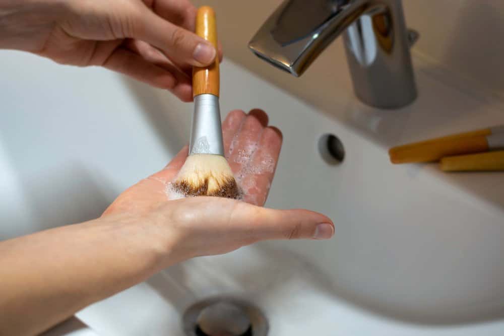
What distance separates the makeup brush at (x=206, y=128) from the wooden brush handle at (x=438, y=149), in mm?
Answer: 176
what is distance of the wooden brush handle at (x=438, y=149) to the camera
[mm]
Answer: 624
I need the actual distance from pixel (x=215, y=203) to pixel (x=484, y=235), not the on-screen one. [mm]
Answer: 202
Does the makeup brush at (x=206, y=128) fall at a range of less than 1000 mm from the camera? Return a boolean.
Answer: true
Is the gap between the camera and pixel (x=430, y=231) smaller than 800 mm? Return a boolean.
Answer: true
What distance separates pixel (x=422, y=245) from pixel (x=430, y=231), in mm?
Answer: 14
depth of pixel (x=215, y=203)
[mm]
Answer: 540
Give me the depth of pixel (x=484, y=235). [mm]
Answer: 598
